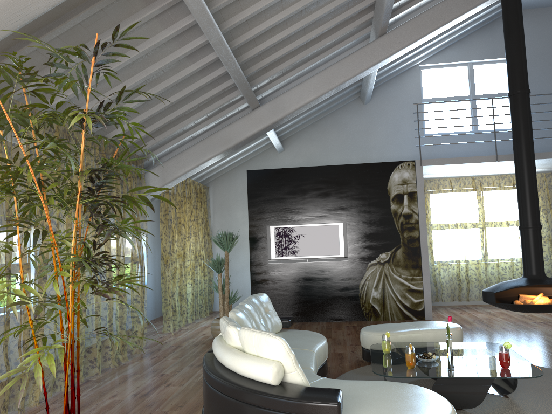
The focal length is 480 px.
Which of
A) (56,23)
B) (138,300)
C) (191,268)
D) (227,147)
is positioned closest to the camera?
(56,23)

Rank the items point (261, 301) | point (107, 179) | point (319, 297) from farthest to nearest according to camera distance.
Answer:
1. point (319, 297)
2. point (261, 301)
3. point (107, 179)

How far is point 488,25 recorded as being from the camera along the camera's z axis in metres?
9.59

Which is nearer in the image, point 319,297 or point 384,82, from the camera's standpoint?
point 319,297

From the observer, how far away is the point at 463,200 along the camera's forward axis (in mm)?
14381

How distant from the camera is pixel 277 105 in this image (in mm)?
6630

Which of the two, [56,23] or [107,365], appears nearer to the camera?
[56,23]

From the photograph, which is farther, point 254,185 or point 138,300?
point 138,300

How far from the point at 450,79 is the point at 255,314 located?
7.57 m

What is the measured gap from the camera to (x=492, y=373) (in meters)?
3.42

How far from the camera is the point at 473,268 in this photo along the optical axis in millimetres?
13887

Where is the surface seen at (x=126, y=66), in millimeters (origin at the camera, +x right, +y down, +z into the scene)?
(-1440, -1357, 4601)

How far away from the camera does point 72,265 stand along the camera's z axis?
2.61 metres

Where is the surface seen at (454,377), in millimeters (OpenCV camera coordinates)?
(1253, 1196, 3363)

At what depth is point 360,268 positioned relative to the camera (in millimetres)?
7891

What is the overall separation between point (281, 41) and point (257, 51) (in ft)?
1.31

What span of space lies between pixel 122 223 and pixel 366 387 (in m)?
1.77

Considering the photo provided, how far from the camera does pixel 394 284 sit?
781 centimetres

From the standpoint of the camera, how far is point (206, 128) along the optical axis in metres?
7.22

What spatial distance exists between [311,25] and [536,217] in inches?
138

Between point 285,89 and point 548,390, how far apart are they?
16.9 ft

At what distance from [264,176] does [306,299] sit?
7.22 feet

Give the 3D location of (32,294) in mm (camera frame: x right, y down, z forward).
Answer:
(-3844, 1381, 7534)
